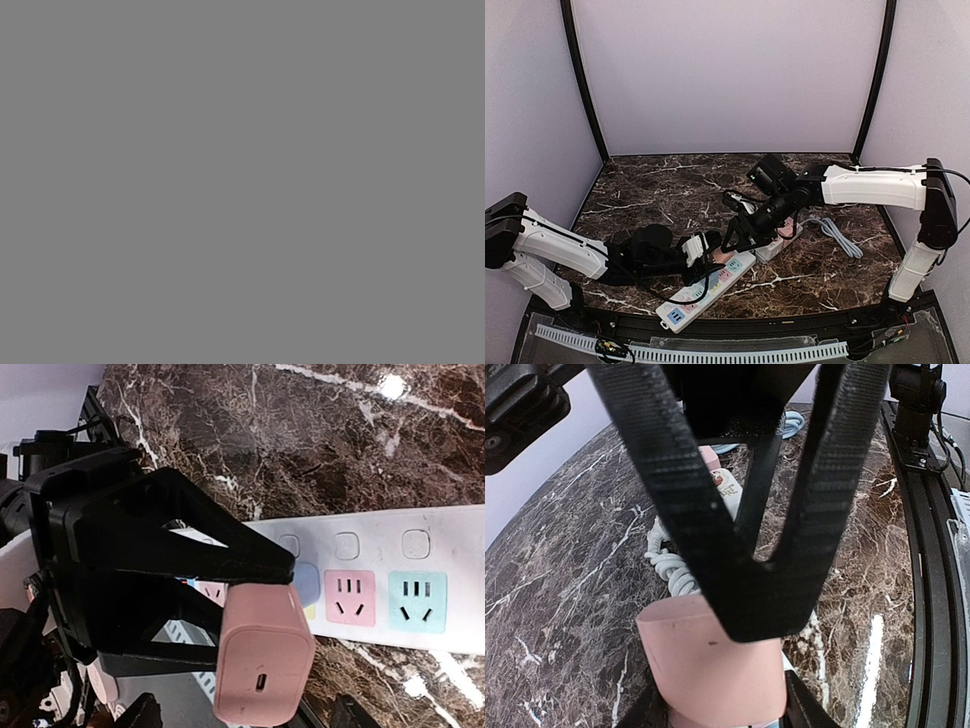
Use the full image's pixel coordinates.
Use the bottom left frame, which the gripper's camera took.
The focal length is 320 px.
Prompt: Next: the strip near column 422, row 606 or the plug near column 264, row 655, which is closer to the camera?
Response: the plug

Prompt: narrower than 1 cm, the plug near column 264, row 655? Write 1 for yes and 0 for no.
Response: 0

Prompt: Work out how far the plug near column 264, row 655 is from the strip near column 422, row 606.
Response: 4.3 in

